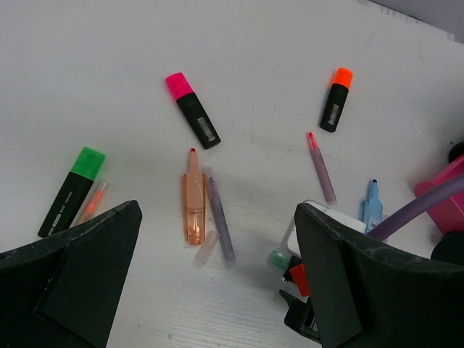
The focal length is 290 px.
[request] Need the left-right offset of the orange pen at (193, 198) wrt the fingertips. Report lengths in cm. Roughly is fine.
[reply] Left by 3 cm.
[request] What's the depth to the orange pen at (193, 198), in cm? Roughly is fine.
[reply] 33 cm.
